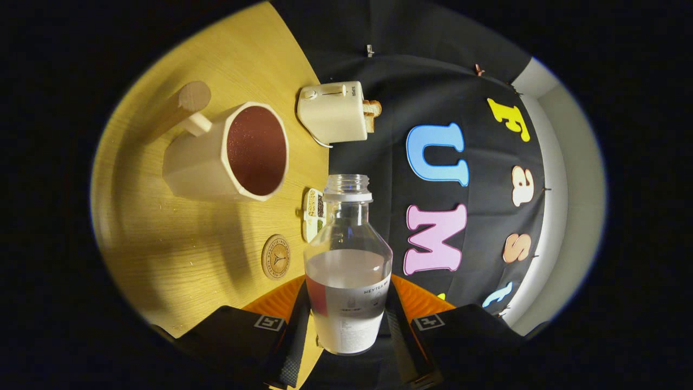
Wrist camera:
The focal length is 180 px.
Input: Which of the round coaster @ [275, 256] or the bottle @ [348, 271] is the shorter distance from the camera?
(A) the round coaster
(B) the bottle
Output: (B)
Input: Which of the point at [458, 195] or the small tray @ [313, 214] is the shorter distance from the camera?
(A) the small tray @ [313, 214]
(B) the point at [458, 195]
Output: (A)
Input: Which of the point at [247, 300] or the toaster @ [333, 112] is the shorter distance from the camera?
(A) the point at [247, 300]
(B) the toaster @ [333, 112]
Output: (A)
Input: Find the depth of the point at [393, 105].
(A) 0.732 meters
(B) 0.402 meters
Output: (A)
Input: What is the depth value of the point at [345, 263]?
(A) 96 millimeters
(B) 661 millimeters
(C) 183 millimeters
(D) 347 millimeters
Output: (A)
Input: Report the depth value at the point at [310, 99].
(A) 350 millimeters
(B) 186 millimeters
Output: (A)
